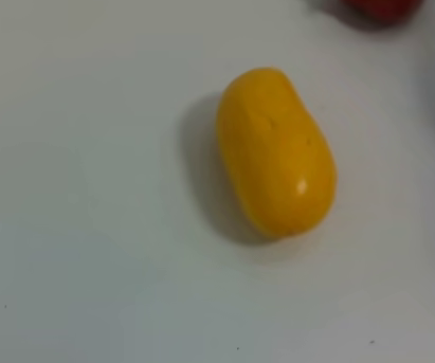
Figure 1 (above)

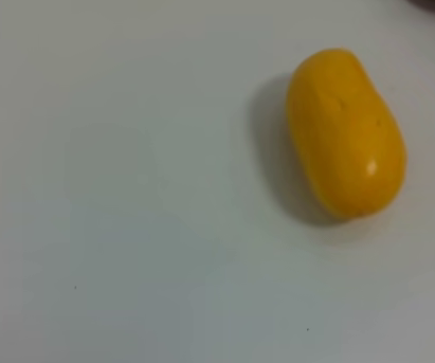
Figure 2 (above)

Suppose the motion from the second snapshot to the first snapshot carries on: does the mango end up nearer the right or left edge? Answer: left
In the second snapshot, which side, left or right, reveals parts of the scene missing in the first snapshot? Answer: left
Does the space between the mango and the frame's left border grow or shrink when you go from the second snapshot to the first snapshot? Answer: shrink
